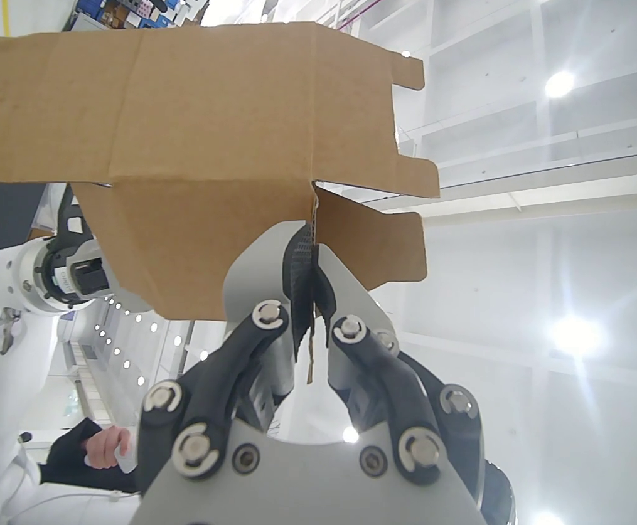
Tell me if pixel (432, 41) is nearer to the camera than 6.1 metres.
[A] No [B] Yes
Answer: [A]
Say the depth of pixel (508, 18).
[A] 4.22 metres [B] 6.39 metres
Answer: [B]
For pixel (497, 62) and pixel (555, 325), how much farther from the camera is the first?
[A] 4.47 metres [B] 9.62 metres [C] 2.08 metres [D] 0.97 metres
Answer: [D]
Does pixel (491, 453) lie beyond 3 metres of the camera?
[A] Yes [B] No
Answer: [A]
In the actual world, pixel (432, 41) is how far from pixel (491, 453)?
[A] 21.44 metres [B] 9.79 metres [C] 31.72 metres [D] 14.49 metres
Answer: [B]
